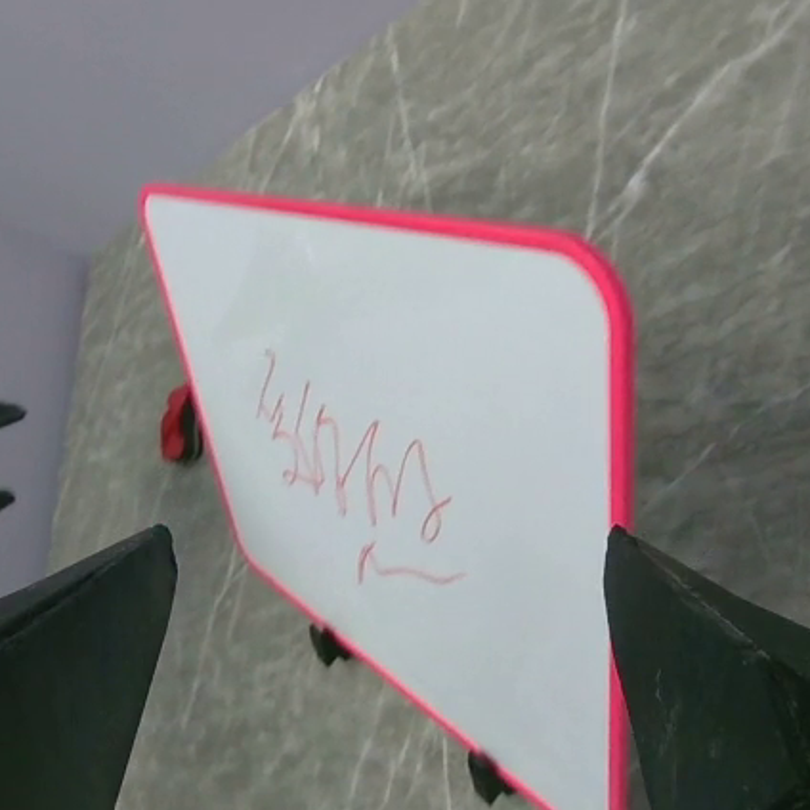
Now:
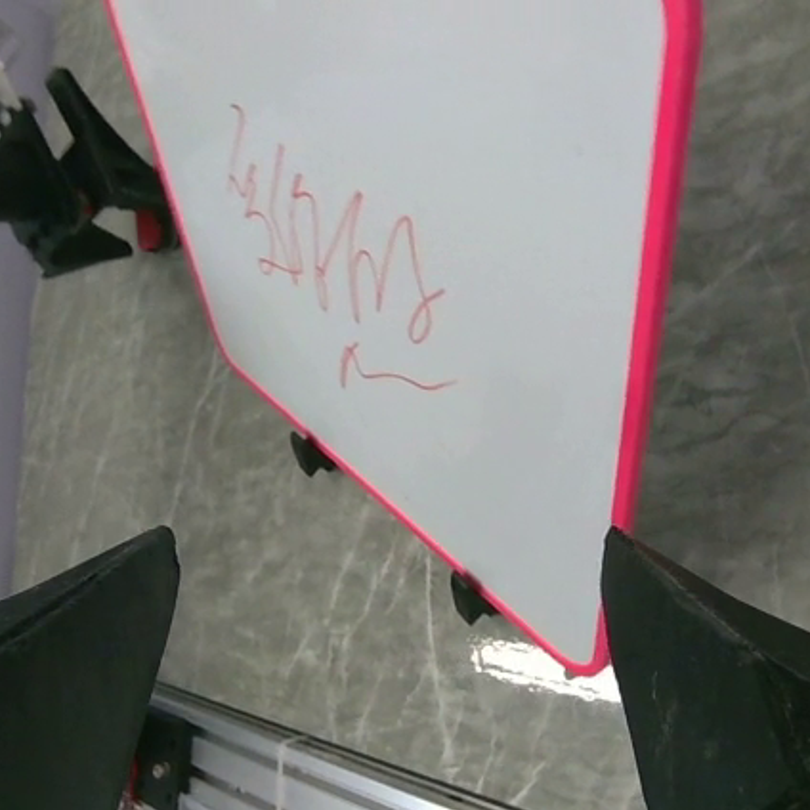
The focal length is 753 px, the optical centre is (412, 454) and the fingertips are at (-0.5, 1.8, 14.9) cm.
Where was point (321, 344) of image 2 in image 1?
[340, 545]
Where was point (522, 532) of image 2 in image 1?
[532, 708]
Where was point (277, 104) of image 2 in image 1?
[306, 347]
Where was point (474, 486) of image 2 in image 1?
[486, 667]
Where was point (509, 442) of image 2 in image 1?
[514, 625]
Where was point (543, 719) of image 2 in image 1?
out of view
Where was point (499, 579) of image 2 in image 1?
[514, 756]
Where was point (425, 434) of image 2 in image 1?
[438, 622]
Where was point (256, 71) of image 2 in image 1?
[289, 326]
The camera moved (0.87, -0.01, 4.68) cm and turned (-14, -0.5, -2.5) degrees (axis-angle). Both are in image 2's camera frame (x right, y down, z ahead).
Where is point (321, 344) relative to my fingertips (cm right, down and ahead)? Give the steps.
Same point in image 1: (340, 545)
Lens distortion: small
Without the rotation = (340, 545) rotated by (14, 0.5, 2.5) degrees = (347, 357)
Parallax in x = 347 − 321 = 26 px
Pixels from centre = 347 − 412 = -65 px
Depth = (focal length × move right − pixels from centre × move ahead) ÷ parallax = (753 × 0.87 − (-65) × 4.68) ÷ 26 = (655.11 − (-304.2)) ÷ 26 = 959.31 ÷ 26 = 36.9 cm
Right of the camera = (x − centre x) × depth ÷ focal length = (321 − 412) × 36.9 ÷ 753 = -4.5 cm
Down from the camera = (y − centre y) × depth ÷ focal length = (344 − 454) × 36.9 ÷ 753 = -5.4 cm
From the fingertips = (right, down, depth) − fingertips = (-4.5, -5.4, 36.9) − (-0.5, 1.8, 14.9) = (-4.0, -7.2, 22.0) cm
Between the fingers? no
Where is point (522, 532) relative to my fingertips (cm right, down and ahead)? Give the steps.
Same point in image 1: (532, 708)
Lens distortion: small, but the shift is too small to rely on once the turn is undone
Depth ≈ 30.4 cm
Right of the camera = (x − centre x) × depth ÷ focal length = (522 − 412) × 30.4 ÷ 753 = 4.4 cm
Down from the camera = (y − centre y) × depth ÷ focal length = (532 − 454) × 30.4 ÷ 753 = 3.1 cm
From the fingertips = (right, down, depth) − fingertips = (4.4, 3.1, 30.4) − (-0.5, 1.8, 14.9) = (4.9, 1.3, 15.5) cm
Between the fingers? no
